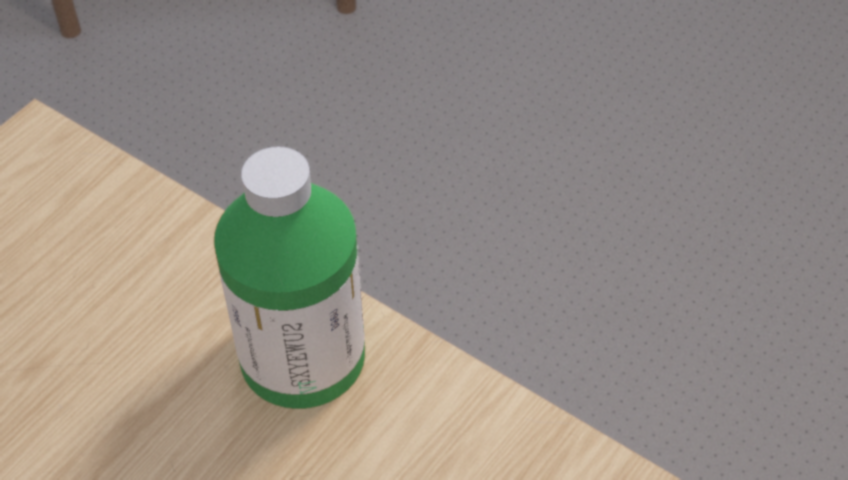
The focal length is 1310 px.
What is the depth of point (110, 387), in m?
0.686
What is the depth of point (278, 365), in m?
0.646
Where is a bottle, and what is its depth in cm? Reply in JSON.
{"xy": [291, 283], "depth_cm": 59.6}
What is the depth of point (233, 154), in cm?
165.1
